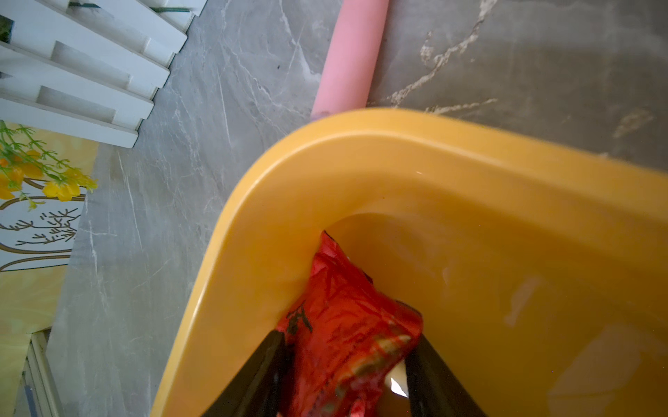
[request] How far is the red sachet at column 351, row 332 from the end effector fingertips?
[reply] 2.1 centimeters
